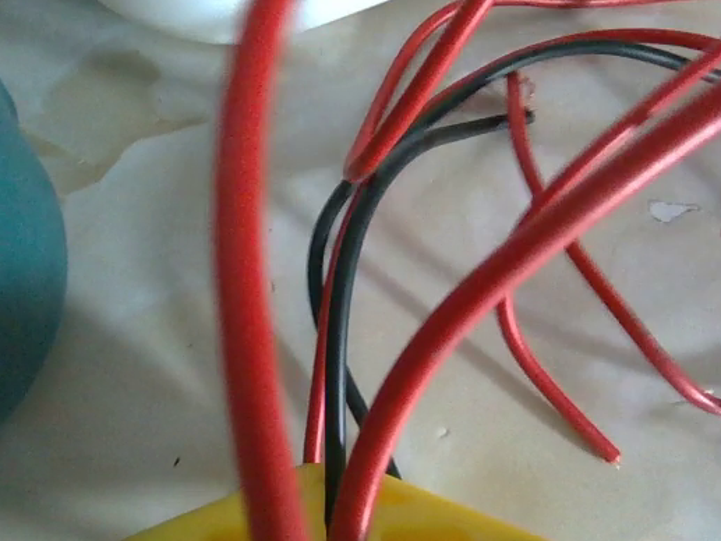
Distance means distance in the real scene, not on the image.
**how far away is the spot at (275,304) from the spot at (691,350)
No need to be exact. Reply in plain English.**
Somewhere around 87 mm.

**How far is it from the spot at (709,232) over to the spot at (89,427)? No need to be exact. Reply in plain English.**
Somewhere around 137 mm.

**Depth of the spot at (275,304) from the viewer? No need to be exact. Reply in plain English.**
About 108 mm.

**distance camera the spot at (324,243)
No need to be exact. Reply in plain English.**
The depth is 110 mm.

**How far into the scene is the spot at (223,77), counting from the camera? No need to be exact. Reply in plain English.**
Estimated at 122 mm.

